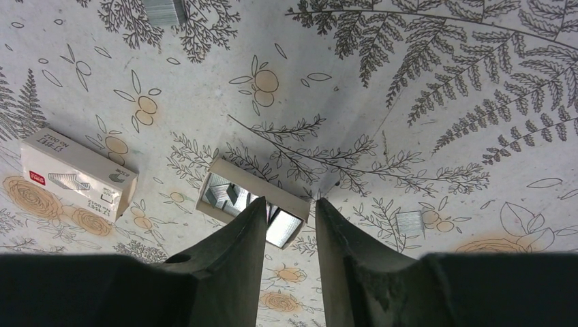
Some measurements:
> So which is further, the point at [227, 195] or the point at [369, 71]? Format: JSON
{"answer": "point at [227, 195]"}
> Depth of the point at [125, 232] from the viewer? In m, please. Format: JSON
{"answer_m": 0.206}
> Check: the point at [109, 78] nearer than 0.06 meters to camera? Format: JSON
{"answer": false}
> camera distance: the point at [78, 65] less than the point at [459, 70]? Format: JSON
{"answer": false}
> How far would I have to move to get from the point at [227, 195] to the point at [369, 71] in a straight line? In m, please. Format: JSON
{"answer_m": 0.091}
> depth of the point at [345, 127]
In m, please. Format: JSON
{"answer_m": 0.129}
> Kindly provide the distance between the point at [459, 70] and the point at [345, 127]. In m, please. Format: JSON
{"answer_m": 0.048}
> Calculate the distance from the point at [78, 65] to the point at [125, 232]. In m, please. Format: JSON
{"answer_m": 0.119}
